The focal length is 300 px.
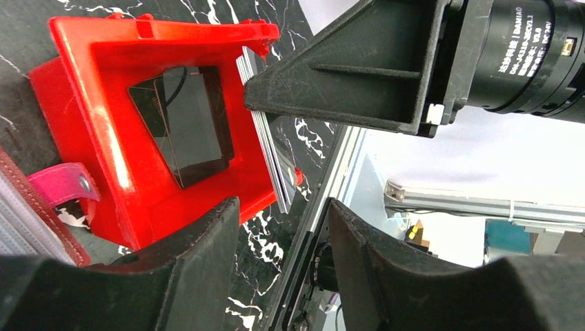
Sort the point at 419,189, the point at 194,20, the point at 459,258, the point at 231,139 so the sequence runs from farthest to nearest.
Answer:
the point at 459,258
the point at 419,189
the point at 231,139
the point at 194,20

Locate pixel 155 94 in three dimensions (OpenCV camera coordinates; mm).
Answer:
(-96, -54, 216)

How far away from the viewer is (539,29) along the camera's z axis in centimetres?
13.4

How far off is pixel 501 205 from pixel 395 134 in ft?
0.88

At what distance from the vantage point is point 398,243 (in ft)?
0.29

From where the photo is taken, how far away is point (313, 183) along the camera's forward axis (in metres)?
0.42

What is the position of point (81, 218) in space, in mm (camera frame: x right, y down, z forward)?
(-127, 31, 183)

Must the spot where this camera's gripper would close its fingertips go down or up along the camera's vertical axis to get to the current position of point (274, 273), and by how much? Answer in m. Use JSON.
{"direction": "down", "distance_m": 0.107}

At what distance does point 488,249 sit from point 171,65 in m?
2.63

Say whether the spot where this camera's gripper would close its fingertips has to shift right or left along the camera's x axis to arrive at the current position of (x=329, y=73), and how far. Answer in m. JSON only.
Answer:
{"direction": "right", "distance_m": 0.022}

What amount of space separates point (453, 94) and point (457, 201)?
598mm

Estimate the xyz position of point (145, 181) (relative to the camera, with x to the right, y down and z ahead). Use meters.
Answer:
(-0.102, 0.010, 0.214)

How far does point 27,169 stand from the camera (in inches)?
6.34

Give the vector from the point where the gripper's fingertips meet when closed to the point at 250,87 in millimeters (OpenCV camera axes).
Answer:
(-16, -57, -4)

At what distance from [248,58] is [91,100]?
0.07 m

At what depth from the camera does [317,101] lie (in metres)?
0.14

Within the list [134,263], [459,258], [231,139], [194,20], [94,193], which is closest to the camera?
[134,263]

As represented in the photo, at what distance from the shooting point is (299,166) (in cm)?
38.9

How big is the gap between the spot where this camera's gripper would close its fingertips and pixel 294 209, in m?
0.24

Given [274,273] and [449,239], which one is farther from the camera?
[449,239]

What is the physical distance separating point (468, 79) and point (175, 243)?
5.40 inches

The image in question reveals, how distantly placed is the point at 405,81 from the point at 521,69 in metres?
0.06

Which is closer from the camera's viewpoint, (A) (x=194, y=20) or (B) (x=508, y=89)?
(B) (x=508, y=89)

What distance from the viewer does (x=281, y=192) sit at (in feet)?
0.52

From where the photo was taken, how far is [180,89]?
234 millimetres

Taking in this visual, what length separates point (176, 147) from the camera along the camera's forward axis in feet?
0.77
